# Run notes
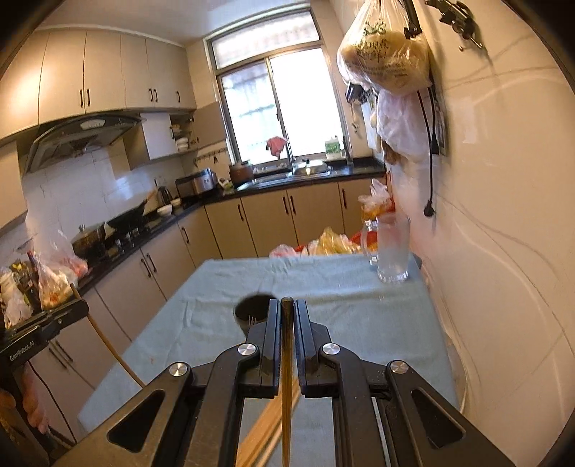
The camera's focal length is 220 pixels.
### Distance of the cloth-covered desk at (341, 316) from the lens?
About 42.9 cm

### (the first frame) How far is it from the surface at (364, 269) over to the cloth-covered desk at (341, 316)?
About 17.5 cm

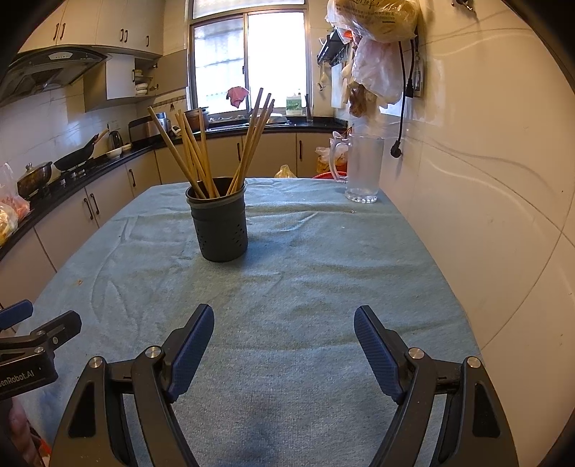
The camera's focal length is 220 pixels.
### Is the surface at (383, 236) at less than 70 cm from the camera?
Yes

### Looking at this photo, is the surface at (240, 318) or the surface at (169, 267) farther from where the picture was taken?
The surface at (169, 267)

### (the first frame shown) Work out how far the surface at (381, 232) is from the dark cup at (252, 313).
About 32.2 cm

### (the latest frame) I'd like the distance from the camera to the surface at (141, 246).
About 34.1 cm

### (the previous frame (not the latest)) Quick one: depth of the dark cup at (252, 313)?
About 37.3 cm

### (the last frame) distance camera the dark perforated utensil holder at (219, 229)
About 27.6 cm

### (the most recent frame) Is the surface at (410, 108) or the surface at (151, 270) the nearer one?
The surface at (151, 270)

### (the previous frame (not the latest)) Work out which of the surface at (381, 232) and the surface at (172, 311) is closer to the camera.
The surface at (381, 232)

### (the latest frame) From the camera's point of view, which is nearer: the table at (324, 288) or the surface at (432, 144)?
The table at (324, 288)

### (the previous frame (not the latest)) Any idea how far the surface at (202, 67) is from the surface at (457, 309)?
About 267.8 cm

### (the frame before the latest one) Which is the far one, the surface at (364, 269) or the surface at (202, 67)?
The surface at (202, 67)

